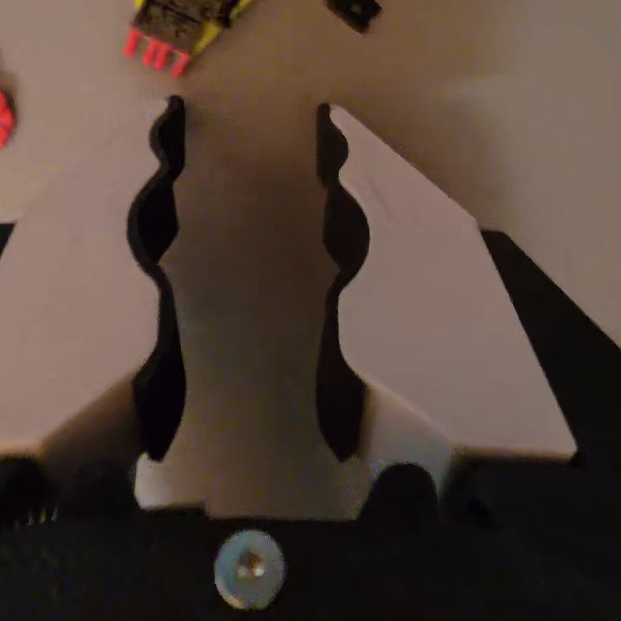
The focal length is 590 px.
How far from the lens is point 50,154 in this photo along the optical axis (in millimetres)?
143

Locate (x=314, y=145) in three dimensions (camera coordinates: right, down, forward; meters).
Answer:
(0.001, -0.045, 0.152)

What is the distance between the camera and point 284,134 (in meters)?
0.150

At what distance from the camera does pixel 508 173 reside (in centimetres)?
16.1

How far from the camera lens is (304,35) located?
0.478 ft

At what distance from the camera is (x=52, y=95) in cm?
13.9

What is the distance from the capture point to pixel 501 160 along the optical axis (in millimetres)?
160

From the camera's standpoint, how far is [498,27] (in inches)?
6.01

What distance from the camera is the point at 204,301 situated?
0.156m

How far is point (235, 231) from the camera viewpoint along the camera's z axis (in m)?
0.153

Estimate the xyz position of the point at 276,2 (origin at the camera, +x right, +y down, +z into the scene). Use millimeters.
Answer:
(-9, -82, 143)
